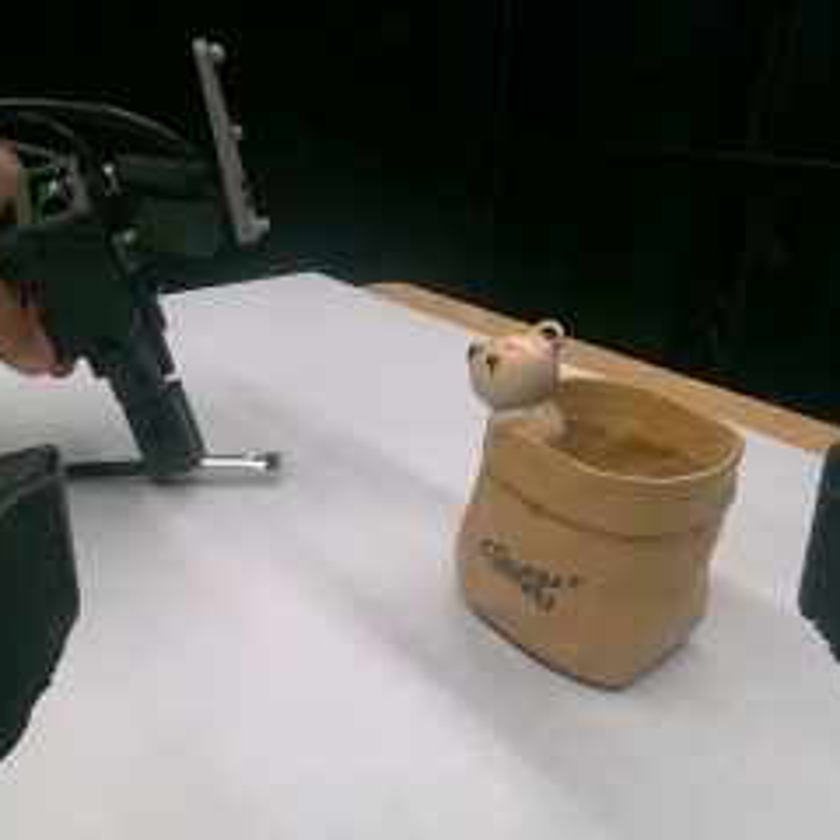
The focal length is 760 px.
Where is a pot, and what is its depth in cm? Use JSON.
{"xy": [596, 540], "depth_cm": 22.2}
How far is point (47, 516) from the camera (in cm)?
7.6
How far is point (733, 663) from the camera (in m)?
0.254
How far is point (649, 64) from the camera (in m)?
1.521
